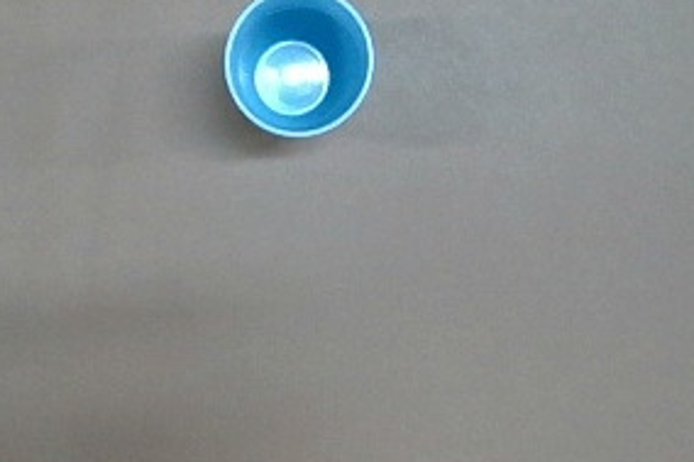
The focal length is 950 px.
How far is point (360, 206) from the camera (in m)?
0.620
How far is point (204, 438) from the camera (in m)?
0.646
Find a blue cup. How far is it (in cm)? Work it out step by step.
Position in the image: (301, 50)
Edge pixels: (226, 61), (372, 61)
Span in pixels = 372 - 226 = 146 px
Real span ~ 8.5 cm
Distance from the camera = focal length * real span / span in pixels = 950 * 8.5 / 146 = 55.3 cm
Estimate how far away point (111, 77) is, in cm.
61.1
